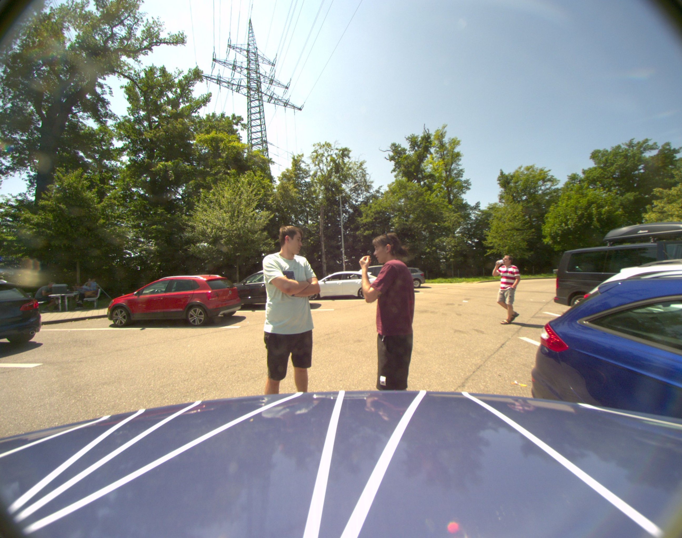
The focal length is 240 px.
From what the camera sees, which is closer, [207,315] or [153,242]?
[207,315]

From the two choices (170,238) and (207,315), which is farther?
(170,238)

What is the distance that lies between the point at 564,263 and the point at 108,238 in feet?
63.8

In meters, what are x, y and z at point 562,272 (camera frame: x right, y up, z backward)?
(6.47, -0.04, -7.05)

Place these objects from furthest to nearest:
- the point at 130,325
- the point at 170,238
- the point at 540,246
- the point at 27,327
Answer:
the point at 540,246 → the point at 170,238 → the point at 130,325 → the point at 27,327

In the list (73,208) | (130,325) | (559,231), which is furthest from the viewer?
(559,231)

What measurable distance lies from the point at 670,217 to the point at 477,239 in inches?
825

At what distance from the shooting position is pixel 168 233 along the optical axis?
1963 centimetres

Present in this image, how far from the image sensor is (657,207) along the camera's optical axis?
47.5ft

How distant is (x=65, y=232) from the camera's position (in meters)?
11.1

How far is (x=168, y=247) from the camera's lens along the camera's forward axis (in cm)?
1999

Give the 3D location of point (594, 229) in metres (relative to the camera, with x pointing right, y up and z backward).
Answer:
(24.47, 4.05, -23.22)

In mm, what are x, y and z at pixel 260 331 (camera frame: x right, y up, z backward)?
(-692, -506, -2029)

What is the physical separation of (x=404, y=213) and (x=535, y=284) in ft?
57.9

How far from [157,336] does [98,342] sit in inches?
50.3

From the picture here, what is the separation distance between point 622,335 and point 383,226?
1224 inches

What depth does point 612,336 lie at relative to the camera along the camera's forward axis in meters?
1.45

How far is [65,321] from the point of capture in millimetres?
8327

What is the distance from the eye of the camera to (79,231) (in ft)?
36.9

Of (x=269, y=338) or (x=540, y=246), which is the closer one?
(x=269, y=338)

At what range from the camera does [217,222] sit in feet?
50.3

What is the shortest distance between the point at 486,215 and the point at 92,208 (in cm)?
4138

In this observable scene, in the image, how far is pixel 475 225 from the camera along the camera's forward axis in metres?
35.1
